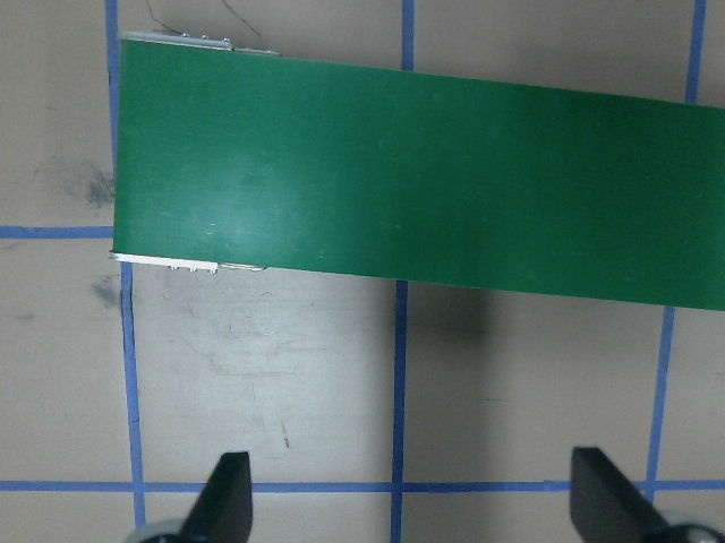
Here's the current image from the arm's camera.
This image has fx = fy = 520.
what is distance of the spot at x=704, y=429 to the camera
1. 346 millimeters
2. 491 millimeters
2

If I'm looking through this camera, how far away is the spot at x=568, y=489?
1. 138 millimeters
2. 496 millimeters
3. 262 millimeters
2

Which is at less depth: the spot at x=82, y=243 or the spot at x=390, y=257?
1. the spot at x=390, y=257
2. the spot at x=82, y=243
1

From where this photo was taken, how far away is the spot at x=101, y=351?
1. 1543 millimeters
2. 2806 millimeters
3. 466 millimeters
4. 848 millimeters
3

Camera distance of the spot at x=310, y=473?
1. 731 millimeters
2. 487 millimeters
2

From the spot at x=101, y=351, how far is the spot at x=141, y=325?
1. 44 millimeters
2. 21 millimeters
1

